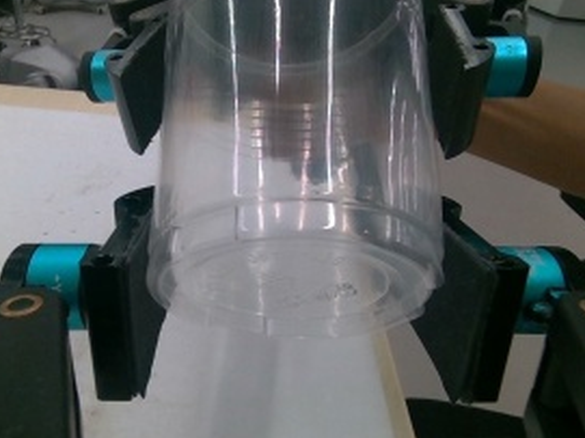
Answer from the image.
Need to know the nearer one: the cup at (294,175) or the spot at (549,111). The nearer one is the cup at (294,175).
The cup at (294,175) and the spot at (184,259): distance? Estimated: 0.024 m.
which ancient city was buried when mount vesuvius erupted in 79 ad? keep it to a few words pompeii, in italy
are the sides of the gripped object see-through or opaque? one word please see-through
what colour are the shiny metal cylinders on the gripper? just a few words bright teal blue
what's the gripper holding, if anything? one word cup
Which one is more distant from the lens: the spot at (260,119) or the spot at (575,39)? My answer is the spot at (575,39).
